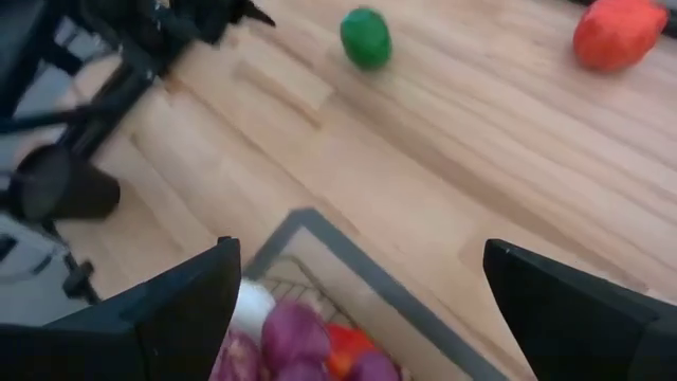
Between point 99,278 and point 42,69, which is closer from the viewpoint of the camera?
point 99,278

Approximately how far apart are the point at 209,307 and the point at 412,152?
381 mm

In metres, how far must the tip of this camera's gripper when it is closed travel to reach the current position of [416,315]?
0.306

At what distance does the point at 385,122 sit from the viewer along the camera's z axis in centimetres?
45.5

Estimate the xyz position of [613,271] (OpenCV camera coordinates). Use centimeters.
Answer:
(27.6, 7.8, 33.9)

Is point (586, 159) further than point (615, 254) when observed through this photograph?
Yes

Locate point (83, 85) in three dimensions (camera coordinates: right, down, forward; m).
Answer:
(-0.494, -0.212, 0.661)

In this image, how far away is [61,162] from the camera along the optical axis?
0.483 meters

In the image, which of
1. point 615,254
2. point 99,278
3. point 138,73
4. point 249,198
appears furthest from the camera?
point 138,73

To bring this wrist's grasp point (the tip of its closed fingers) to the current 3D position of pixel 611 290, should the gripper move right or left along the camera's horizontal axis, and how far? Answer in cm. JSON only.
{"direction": "right", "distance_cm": 4.6}

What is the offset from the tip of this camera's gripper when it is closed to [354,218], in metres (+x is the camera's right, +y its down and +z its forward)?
(0.013, 0.013, 0.322)

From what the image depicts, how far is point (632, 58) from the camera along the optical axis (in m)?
0.355

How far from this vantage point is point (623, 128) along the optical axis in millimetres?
370

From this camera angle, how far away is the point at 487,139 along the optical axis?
0.410 meters

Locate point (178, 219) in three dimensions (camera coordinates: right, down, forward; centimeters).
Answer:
(-23.7, 3.9, 51.2)

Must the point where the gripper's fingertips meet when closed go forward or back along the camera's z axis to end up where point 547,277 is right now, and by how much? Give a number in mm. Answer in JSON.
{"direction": "back", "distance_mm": 30}

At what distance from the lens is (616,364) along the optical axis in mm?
63

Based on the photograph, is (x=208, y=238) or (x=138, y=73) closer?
(x=208, y=238)

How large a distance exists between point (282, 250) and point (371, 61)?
272 mm

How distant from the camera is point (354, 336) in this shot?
1.060 ft

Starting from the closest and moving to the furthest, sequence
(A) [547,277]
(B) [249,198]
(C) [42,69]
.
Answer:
1. (A) [547,277]
2. (B) [249,198]
3. (C) [42,69]

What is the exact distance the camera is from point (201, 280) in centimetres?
7.8

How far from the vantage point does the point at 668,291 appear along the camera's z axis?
12.70 inches

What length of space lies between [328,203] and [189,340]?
0.374 metres

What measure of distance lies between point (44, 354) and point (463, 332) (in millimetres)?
385

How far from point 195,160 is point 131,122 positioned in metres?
0.172

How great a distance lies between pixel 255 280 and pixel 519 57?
1.445 ft
